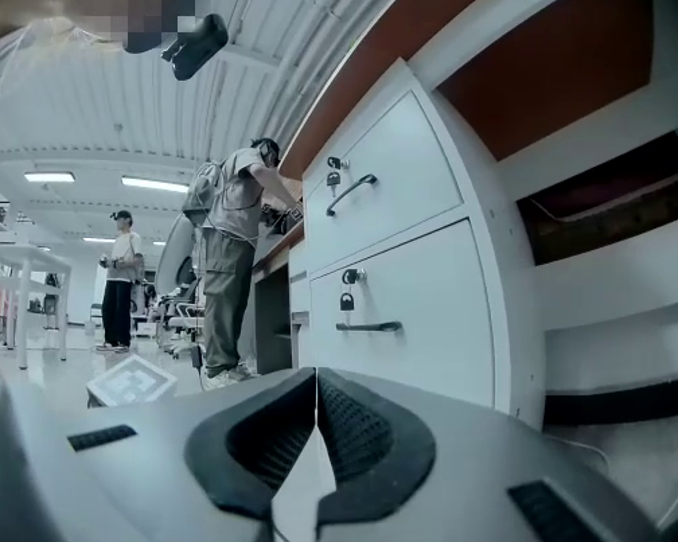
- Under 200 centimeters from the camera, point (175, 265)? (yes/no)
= yes
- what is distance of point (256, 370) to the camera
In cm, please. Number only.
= 120.8
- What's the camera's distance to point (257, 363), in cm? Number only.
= 120.6
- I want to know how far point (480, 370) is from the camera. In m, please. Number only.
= 0.144
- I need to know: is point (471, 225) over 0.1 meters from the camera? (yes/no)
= yes
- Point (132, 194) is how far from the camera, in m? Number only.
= 2.725
